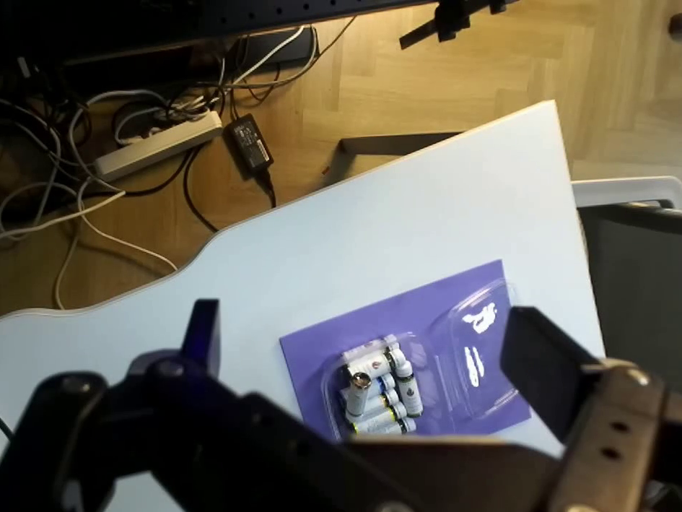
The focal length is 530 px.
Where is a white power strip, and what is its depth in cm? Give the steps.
Location: (193, 132)
Opposite edges: (98, 172), (221, 120)
Span in the image = √((221 − 98)² + (172 − 120)²) = 134 px
Physical span ≈ 30.7 cm
Depth = focal length × physical span / span in the image = 530 × 30.7 / 134 = 121.4 cm
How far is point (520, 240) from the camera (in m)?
0.729
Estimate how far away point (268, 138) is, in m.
1.379
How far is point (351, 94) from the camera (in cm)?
140.6
